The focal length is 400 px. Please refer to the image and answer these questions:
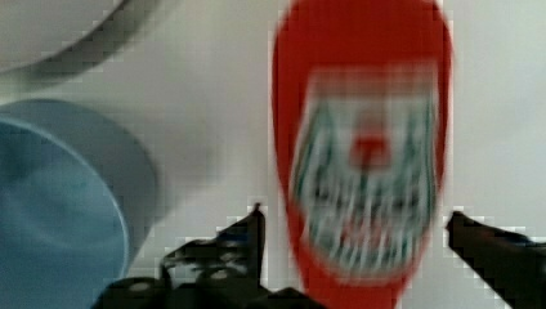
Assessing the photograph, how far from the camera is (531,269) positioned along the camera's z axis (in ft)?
0.379

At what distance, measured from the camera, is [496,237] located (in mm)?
137

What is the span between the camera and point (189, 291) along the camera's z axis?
10.2 centimetres

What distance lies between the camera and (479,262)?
14.5 cm

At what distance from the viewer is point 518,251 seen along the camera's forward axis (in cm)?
12.3
